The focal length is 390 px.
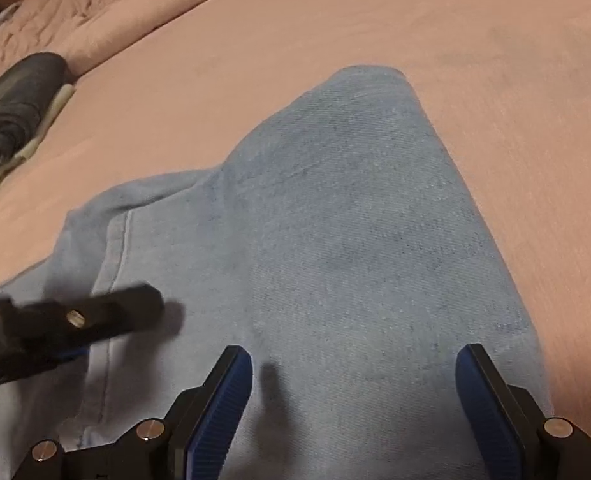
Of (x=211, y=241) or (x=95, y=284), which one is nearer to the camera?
(x=211, y=241)

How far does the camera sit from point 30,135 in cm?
51.0

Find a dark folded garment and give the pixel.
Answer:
(14, 101)

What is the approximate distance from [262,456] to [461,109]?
17.8 cm

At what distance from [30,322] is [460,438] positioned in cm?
14.4

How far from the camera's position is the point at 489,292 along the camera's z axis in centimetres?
11.5

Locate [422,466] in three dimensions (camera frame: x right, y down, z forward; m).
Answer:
(0.035, 0.066, 0.097)

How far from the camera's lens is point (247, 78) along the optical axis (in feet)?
0.959

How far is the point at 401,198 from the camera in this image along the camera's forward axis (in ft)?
0.453

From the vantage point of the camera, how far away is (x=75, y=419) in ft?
0.549

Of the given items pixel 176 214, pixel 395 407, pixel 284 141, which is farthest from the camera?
pixel 176 214

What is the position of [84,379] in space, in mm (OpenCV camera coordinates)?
(-112, 69, 174)

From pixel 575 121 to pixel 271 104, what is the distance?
18.2 cm

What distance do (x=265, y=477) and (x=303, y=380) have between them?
0.120 ft

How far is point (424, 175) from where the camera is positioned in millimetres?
139

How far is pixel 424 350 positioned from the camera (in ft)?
0.379

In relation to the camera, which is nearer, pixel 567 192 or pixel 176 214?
pixel 567 192

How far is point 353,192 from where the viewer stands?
0.145 m
